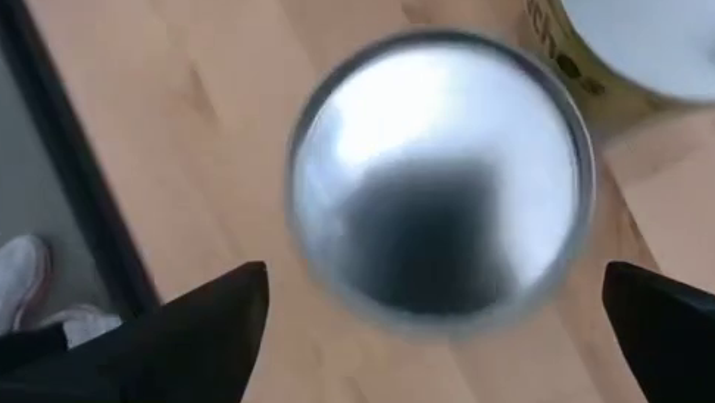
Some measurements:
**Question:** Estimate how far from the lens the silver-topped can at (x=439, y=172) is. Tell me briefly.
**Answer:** I'd say 9.8 centimetres.

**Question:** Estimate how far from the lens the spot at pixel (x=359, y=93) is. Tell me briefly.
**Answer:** I'd say 10.1 centimetres.

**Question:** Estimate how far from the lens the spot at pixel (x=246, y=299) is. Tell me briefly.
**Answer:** I'd say 9.5 centimetres.

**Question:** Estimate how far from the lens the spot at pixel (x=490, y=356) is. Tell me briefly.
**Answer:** I'd say 18.7 centimetres.

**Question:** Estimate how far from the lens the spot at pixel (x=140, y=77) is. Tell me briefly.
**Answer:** I'd say 21.5 centimetres.

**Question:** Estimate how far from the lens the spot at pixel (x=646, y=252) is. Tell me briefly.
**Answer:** I'd say 17.9 centimetres.

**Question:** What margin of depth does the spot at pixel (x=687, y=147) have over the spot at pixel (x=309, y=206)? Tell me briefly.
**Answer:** by 7.7 centimetres

